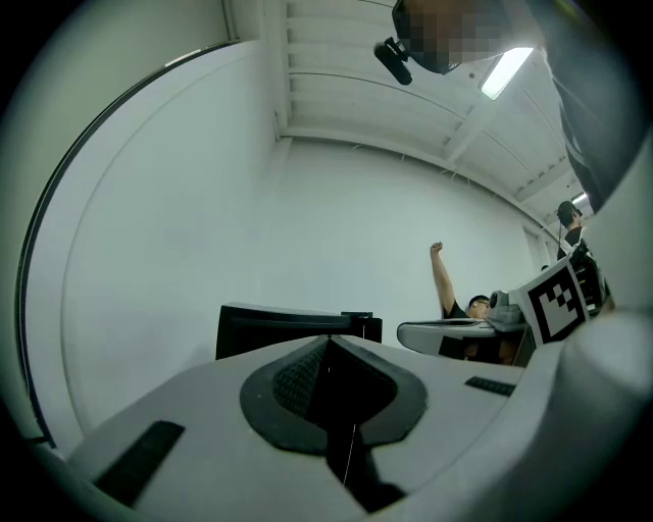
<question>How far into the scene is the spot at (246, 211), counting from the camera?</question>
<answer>102.0 centimeters.</answer>
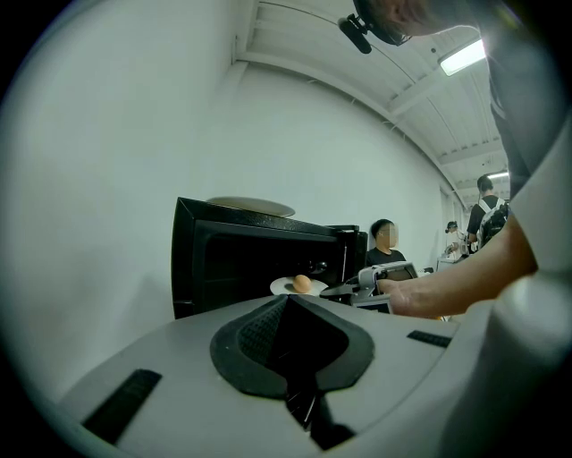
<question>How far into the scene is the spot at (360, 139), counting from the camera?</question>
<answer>117.4 centimeters.</answer>
